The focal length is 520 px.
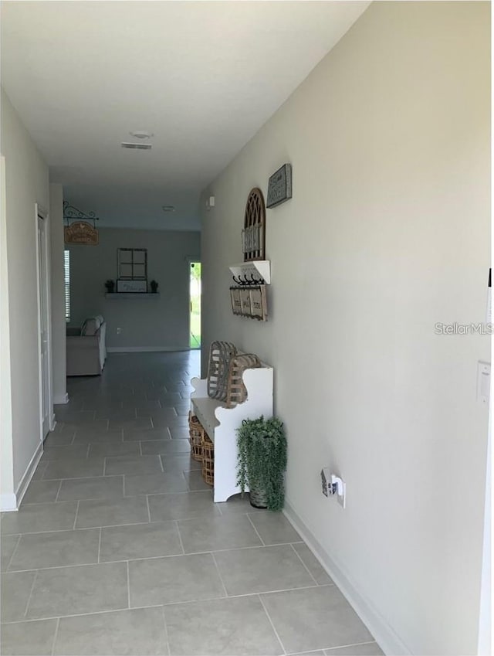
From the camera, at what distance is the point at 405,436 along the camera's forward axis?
6.25 feet

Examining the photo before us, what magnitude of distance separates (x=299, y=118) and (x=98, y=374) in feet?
19.9

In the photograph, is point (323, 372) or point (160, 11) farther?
point (323, 372)

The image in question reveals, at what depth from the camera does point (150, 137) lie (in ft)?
13.0

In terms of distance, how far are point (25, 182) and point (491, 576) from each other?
12.0ft

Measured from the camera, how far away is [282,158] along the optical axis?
3.31m

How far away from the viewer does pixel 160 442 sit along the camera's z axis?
15.4ft

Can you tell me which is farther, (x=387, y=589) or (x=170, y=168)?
(x=170, y=168)

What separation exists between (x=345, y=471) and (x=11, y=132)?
9.42 feet

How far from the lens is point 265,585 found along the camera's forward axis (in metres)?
2.48

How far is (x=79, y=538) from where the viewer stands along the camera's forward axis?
2.92m

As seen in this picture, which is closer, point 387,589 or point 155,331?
point 387,589

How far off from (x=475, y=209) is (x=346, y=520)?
1545mm

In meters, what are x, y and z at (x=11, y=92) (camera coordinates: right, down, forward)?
(-1.38, -1.39, 3.09)

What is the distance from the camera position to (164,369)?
345 inches

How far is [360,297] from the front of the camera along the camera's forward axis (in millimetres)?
2248

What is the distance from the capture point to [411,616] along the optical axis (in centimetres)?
188

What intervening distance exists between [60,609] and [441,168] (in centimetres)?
233

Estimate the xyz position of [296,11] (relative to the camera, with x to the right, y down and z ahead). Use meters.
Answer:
(0.20, -1.31, 2.17)

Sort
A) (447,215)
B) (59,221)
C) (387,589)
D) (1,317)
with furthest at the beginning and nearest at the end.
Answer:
(59,221) → (1,317) → (387,589) → (447,215)

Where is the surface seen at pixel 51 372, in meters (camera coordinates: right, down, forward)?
(-1.98, 0.44, 5.30)

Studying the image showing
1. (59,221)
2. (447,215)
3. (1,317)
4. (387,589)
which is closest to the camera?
(447,215)

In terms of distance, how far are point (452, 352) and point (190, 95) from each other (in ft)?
7.54
